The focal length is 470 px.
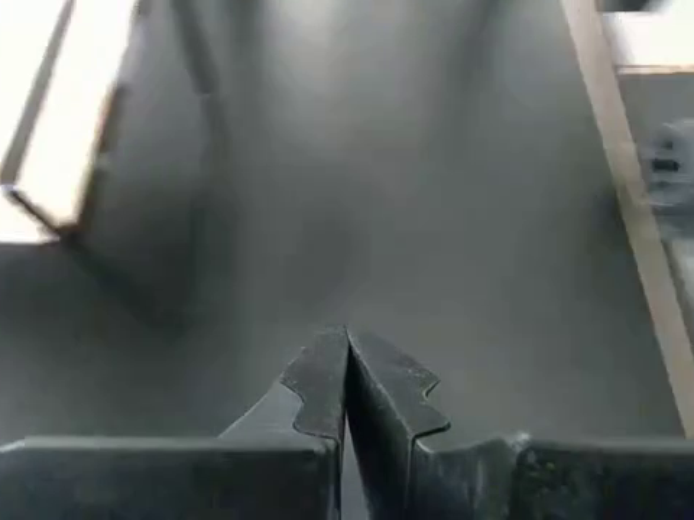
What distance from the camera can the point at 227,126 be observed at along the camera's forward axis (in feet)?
1.200

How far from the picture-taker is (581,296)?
324 mm

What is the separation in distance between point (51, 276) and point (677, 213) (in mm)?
416

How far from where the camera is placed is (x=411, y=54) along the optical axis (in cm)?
40.6

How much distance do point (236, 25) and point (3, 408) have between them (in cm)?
35.3

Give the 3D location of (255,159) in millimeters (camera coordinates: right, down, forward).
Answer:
(-71, -77, 354)

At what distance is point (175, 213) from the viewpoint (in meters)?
0.332

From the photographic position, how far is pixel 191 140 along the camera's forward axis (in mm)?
358

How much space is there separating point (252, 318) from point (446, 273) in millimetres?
134

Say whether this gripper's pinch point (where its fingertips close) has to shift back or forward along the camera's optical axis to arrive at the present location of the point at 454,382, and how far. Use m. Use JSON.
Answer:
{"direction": "forward", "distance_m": 0.186}

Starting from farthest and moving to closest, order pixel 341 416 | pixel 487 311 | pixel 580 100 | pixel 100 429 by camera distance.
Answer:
pixel 580 100 > pixel 487 311 > pixel 100 429 > pixel 341 416

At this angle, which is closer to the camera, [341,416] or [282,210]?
[341,416]

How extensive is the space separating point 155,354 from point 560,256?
280mm

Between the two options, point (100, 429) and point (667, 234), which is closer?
point (100, 429)

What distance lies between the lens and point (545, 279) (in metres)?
0.327

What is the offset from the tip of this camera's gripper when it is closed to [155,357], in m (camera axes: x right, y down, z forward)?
(-0.123, 0.042, 0.179)

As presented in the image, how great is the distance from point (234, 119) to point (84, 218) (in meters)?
0.138

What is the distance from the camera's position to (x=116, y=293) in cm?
30.5

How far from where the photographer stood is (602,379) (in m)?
0.302

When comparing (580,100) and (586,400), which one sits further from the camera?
(580,100)

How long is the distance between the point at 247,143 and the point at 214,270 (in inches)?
4.26

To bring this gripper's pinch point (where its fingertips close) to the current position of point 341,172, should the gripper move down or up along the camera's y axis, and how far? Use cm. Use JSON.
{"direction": "up", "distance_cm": 8.6}

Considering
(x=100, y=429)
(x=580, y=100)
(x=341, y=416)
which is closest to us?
(x=341, y=416)

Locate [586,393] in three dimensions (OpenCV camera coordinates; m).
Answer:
(0.145, 0.082, 0.298)

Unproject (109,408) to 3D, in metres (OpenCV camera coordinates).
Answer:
(-0.147, 0.091, 0.275)

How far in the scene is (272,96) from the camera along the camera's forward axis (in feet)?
1.247

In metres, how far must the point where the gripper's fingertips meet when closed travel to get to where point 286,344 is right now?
0.195
